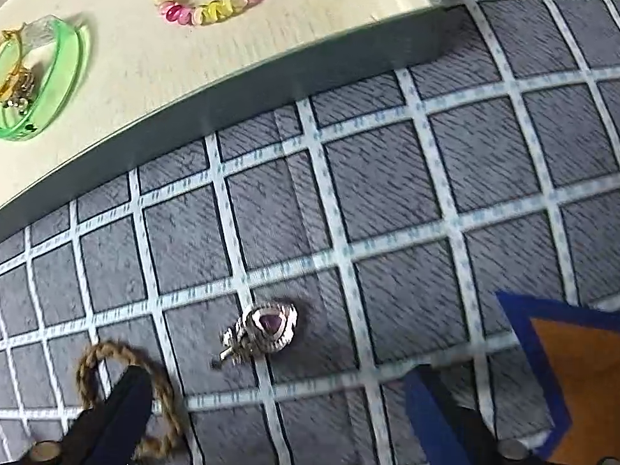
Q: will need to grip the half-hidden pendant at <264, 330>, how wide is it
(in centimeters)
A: I'd put it at 1.6 cm.
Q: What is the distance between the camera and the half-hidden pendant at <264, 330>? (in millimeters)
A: 139 mm from the camera.
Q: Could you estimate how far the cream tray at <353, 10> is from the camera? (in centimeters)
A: Around 12.7 cm.
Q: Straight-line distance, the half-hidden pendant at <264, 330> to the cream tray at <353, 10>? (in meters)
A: Looks like 0.128 m.
